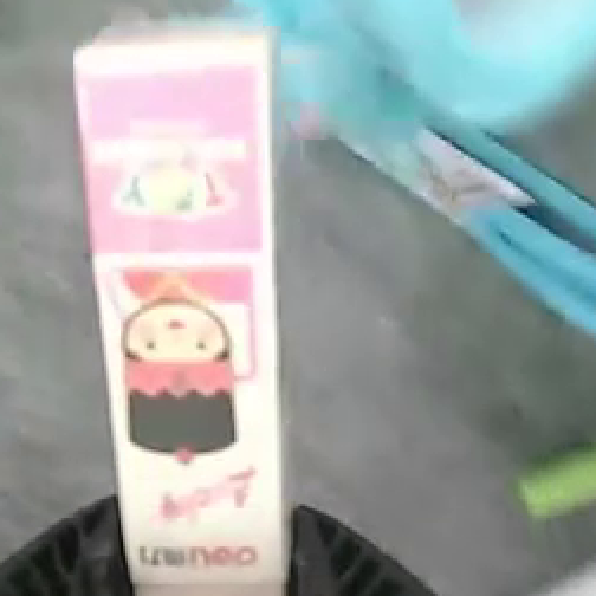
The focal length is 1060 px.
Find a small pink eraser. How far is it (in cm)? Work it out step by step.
Position in the image: (176, 95)
Opposite edges: (103, 335), (278, 330)
Span in pixels = √((278 − 103)² + (335 − 330)²) = 175 px
Real span ≈ 1.8 cm
Distance from the camera = focal length × real span ÷ span in pixels = 1060 × 1.8 ÷ 175 = 10.9 cm
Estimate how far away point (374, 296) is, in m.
0.238
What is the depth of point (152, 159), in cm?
10.4
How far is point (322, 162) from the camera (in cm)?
22.9
